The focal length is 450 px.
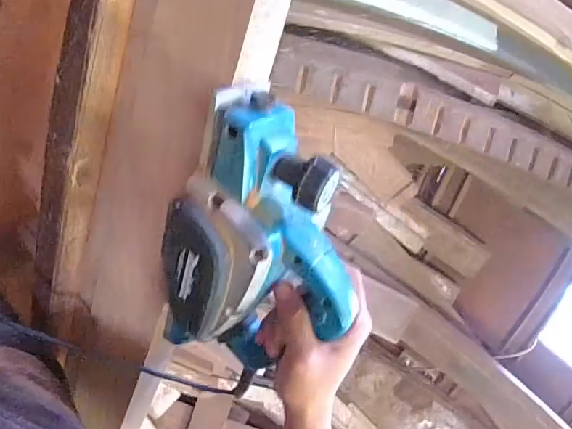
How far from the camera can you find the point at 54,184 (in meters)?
0.416

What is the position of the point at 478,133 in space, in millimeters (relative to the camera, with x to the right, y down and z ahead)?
(499, -196, 1045)

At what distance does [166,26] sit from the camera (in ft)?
1.126

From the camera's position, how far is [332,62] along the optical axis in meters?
0.977

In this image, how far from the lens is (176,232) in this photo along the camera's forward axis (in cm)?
33.4

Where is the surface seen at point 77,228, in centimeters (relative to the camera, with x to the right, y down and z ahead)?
(-22.3, 1.5, 44.3)

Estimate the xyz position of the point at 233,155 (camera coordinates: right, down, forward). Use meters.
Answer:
(-0.038, -0.043, 0.322)

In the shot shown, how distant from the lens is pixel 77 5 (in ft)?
1.121

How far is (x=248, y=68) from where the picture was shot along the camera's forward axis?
1.108 ft

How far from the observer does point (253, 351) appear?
0.430m

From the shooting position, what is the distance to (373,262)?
1399 millimetres

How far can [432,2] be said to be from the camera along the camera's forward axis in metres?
0.970
